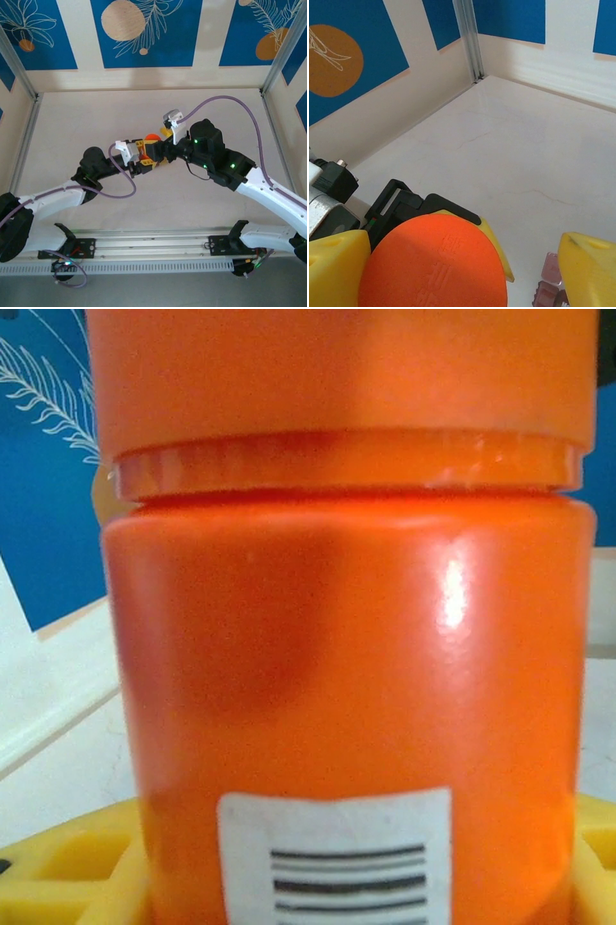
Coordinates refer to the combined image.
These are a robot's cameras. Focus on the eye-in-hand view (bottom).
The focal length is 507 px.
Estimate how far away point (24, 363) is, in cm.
58.7
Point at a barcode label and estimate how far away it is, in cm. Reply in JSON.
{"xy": [335, 855], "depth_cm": 5.0}
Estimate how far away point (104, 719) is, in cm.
63.8
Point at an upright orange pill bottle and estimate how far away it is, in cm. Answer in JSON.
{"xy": [355, 694], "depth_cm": 4.7}
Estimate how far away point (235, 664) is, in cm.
4.8
